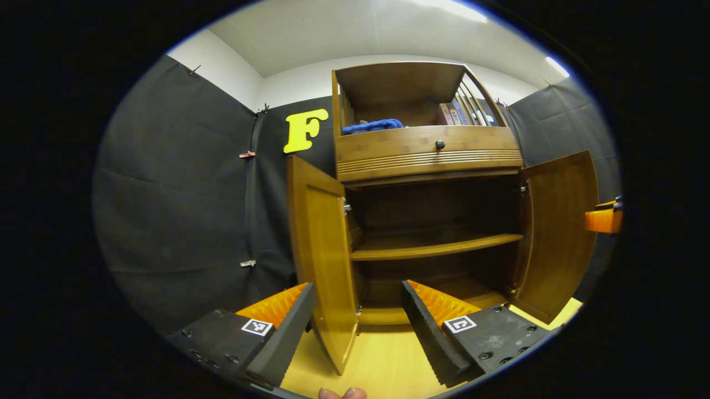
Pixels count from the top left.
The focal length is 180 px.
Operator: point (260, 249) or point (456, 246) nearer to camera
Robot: point (456, 246)
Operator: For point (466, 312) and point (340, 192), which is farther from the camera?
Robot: point (340, 192)
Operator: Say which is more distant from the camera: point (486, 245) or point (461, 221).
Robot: point (461, 221)
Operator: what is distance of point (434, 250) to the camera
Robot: 44.6 cm
